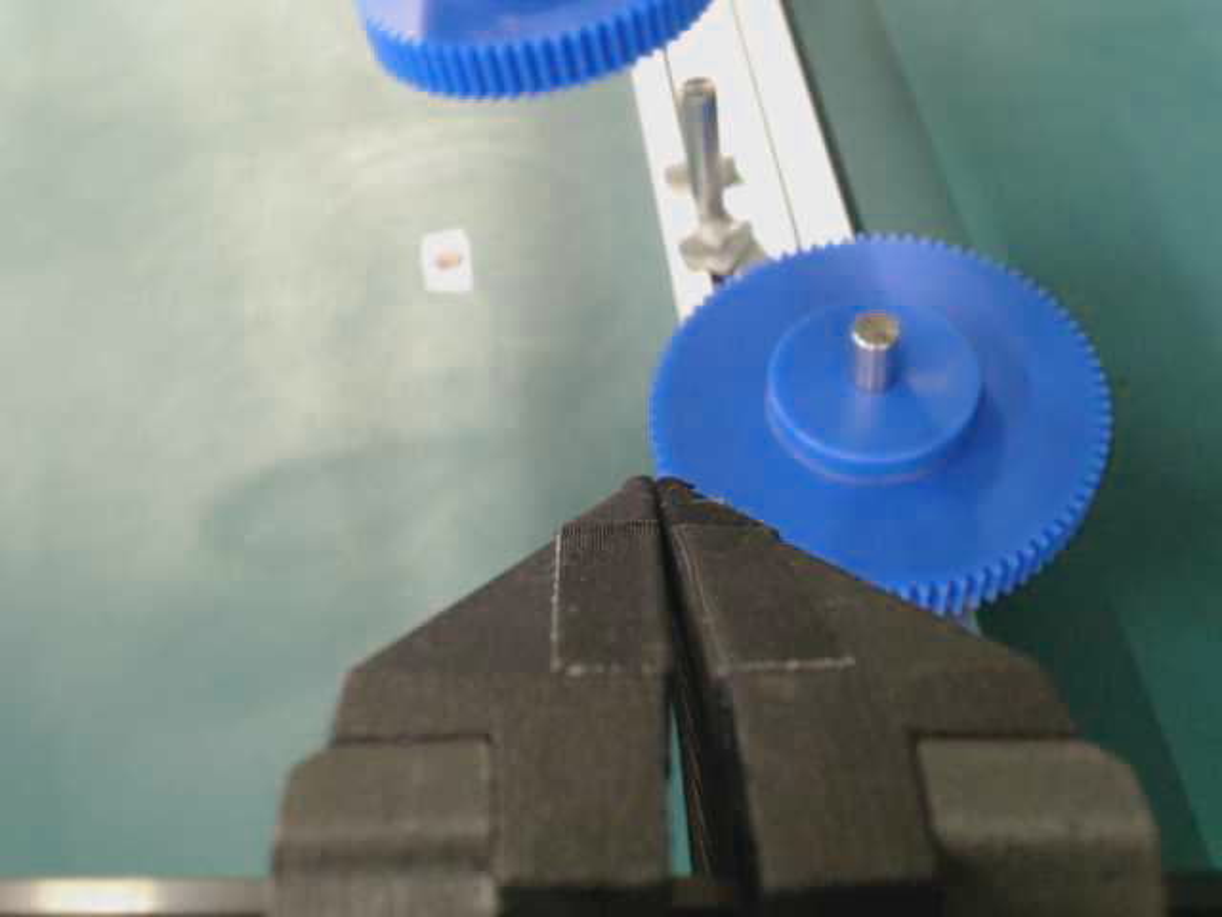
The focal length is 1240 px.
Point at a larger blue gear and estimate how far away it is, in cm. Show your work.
Position in the image: (944, 486)
Edge pixels: (704, 308), (1091, 502)
Span in pixels = √((1091 − 704)² + (502 − 308)²) = 433 px
Actual span ≈ 11.2 cm
Depth = focal length × actual span ÷ span in pixels = 1240 × 11.2 ÷ 433 = 32.1 cm
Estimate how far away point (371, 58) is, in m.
0.485
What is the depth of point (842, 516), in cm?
29.8
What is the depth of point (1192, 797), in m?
0.291
